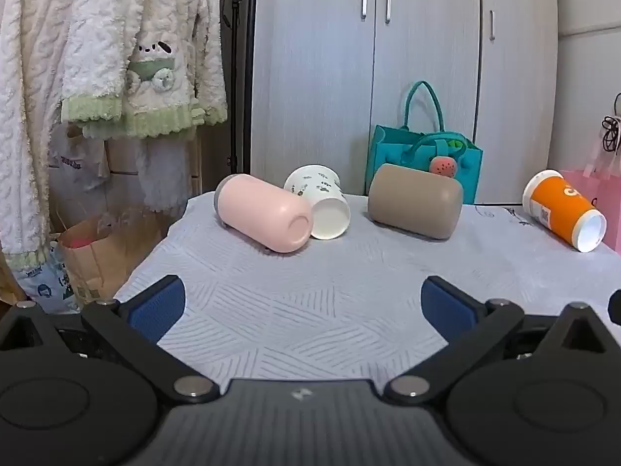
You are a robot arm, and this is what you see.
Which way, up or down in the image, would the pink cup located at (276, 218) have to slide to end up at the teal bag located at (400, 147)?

up

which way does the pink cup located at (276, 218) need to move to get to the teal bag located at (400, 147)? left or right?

right

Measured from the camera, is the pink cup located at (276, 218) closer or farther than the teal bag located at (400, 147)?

closer

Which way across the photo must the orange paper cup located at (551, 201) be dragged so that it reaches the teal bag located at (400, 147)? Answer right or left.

left

